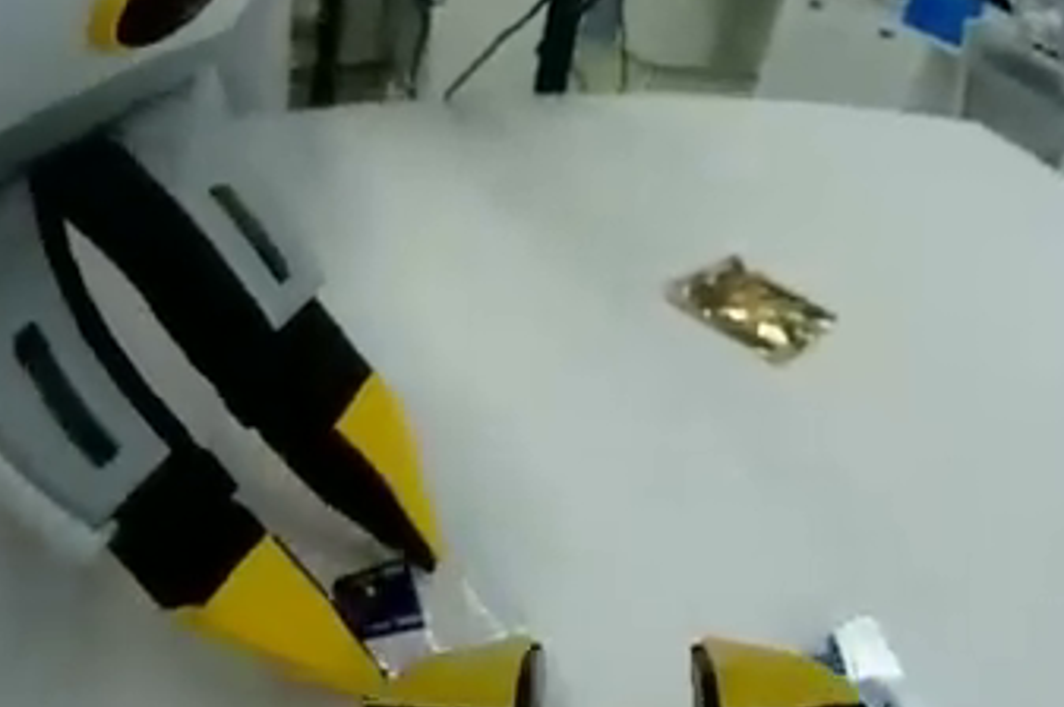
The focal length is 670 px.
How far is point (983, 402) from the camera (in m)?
0.288
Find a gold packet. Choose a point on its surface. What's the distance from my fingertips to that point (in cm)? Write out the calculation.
Where the fingertips would meet: at (677, 622), depth: about 12.8 cm
Gold packet: at (727, 298), depth: about 31.2 cm
Ahead = object depth - fingertip depth = 31.2 - 12.8 = 18.4 cm
Right of the fingertips: about 3.8 cm
Down from the fingertips: about -7.9 cm
Total distance = sqrt(ahead^2 + right^2 + down^2) = sqrt(18.4^2 + 3.8^2 + (-7.9)^2) = 20.4 cm
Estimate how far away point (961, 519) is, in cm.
22.2
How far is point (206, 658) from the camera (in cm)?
13.0
